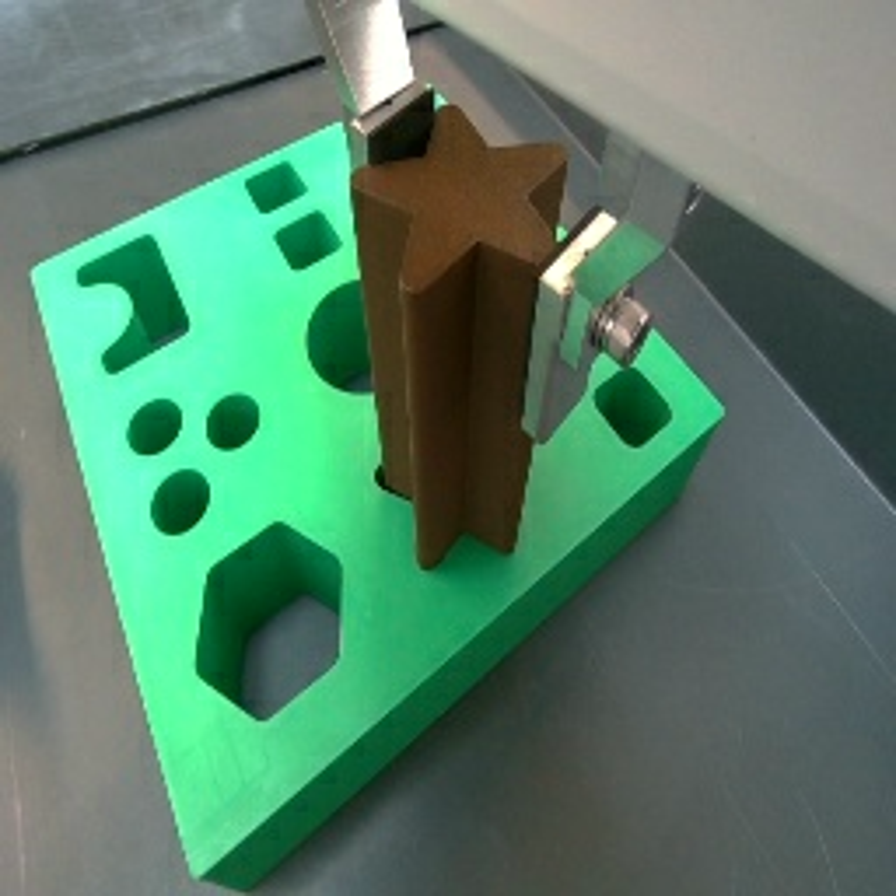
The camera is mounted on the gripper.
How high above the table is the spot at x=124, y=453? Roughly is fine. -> Its height is 5 cm.
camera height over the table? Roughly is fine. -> The camera is at 23 cm.
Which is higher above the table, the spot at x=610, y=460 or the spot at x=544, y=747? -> It's the spot at x=610, y=460.
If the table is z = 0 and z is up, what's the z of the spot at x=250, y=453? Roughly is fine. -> It's 5 cm up.
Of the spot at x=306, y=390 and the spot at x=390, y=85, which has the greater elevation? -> It's the spot at x=390, y=85.
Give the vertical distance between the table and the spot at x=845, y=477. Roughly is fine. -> It's 0 cm up.
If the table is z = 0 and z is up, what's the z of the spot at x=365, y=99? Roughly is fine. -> Its height is 15 cm.
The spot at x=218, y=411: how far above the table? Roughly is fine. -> Its height is 5 cm.
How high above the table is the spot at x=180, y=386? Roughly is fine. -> It's 5 cm up.
